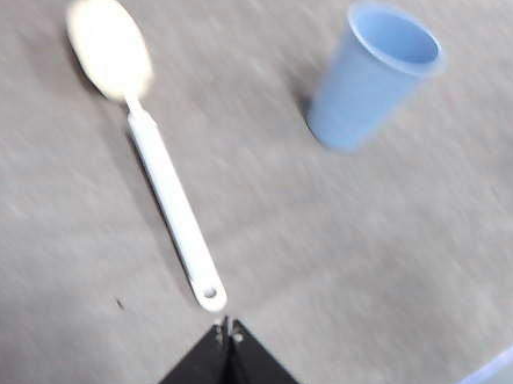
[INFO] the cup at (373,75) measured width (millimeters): 73
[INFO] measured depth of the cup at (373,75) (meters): 0.432
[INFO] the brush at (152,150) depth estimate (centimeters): 39.2
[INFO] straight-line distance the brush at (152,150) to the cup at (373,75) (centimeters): 19.1
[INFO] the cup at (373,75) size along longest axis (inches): 5.3
